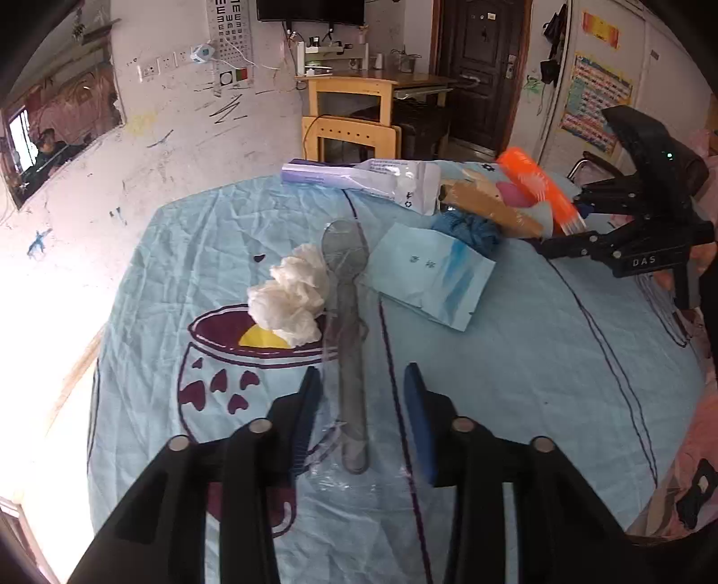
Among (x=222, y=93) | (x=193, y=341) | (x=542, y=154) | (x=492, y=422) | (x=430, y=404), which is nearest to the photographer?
(x=430, y=404)

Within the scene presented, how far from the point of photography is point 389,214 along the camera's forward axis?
0.216 meters

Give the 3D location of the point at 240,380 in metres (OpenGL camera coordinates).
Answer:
(-0.061, -0.037, -0.128)

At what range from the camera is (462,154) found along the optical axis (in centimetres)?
216.6

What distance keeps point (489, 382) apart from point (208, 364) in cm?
14.9

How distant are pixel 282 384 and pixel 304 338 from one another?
0.026 meters

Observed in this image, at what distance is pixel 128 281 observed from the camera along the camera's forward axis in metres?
0.169

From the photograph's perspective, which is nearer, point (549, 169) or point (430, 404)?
point (430, 404)

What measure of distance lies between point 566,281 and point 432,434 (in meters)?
0.186

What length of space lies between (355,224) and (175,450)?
187 millimetres

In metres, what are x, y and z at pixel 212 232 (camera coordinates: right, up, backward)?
(-0.124, 0.062, -0.201)

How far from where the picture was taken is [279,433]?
7.5cm

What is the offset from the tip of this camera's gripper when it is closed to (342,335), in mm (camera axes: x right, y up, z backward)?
(-9, 20, -15)

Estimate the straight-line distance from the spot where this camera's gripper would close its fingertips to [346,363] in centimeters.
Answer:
1.1

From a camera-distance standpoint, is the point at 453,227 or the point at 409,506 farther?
the point at 453,227

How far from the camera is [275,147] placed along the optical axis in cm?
139.3

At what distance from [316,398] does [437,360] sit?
67mm

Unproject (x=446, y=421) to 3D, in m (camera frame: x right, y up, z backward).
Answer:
(0.028, -0.037, -0.080)

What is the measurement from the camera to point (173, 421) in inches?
4.34

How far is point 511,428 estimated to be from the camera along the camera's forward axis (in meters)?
0.112

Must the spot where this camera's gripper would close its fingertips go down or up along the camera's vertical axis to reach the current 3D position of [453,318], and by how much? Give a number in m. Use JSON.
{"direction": "up", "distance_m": 0.029}

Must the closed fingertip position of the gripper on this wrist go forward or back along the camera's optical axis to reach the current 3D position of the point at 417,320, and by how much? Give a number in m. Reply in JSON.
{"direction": "forward", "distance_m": 0.022}

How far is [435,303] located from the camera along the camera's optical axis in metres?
0.149

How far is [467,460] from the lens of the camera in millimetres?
61

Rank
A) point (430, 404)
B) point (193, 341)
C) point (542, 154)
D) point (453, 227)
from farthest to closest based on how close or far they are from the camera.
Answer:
point (542, 154) → point (453, 227) → point (193, 341) → point (430, 404)

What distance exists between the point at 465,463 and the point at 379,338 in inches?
3.49
